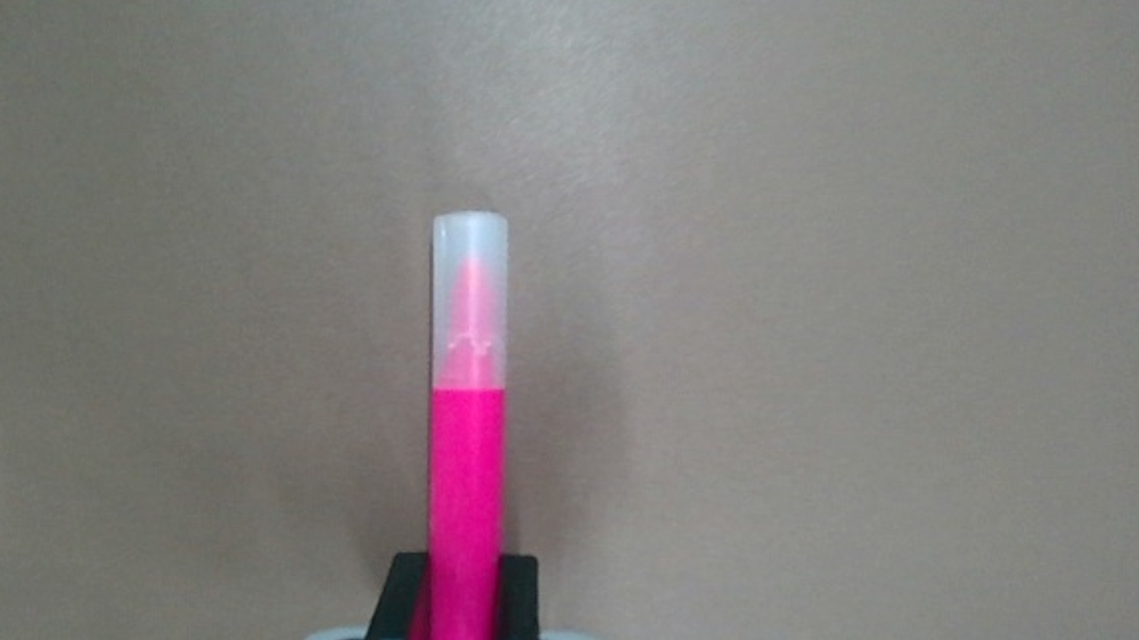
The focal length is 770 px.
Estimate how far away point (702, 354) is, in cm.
16.8
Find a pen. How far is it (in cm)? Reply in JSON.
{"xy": [470, 501], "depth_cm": 15.0}
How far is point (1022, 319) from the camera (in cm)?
17.3
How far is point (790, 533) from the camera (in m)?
0.168
